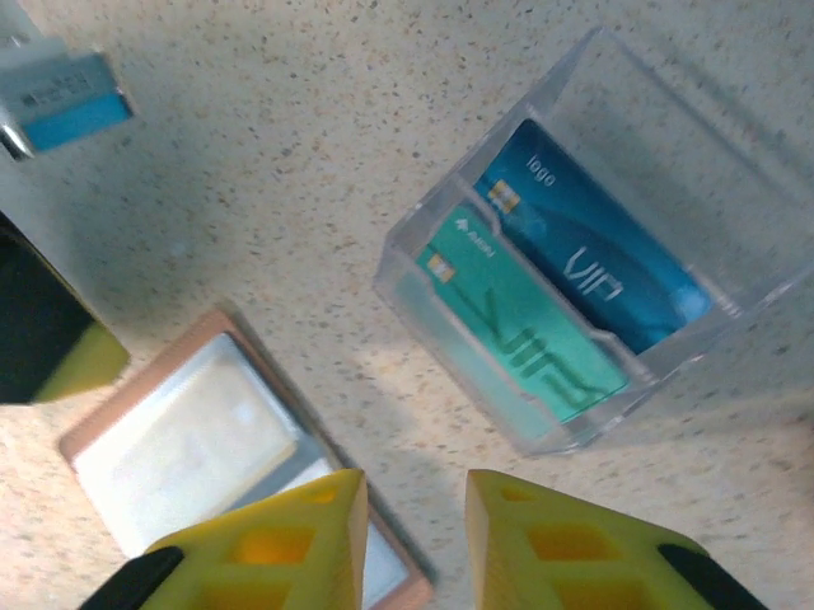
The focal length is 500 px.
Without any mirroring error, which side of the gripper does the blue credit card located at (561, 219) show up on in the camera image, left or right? right
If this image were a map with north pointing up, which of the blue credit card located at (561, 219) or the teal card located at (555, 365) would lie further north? the blue credit card
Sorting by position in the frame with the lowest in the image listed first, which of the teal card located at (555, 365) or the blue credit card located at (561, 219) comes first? the teal card
